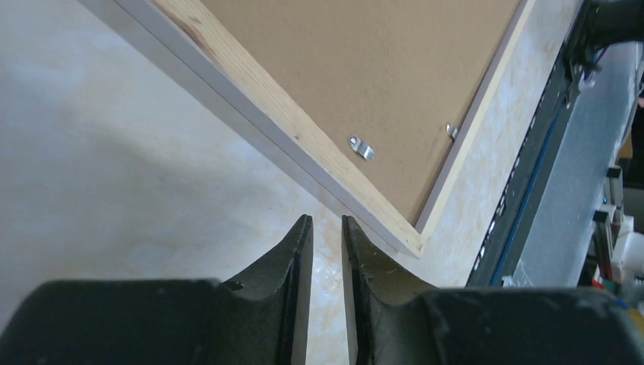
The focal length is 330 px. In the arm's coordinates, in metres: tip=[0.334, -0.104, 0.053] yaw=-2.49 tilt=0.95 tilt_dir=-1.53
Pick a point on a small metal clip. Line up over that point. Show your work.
Small metal clip: pixel (358, 146)
Going straight down, the gripper lands at: (277, 208)
Offset right in the image: about 0.053 m
Offset up in the image: about 0.034 m
Image right, in the arm's axes = (cos(yaw), sin(yaw)) = (cos(-2.49), sin(-2.49)) = (-0.795, -0.606)
Image up, in the arm's axes = (-sin(yaw), cos(yaw)) = (0.606, -0.795)
Move = offset right * image right + offset up * image up = 0.053 * (-0.795, -0.606) + 0.034 * (0.606, -0.795) = (-0.022, -0.059) m
New position = tip + move = (0.334, -0.104) + (-0.022, -0.059) = (0.312, -0.163) m
Distance to move = sqrt((-0.022)^2 + (-0.059)^2) = 0.063 m
Lined up already (within 0.02 m)? 0.063 >= 0.02, so no
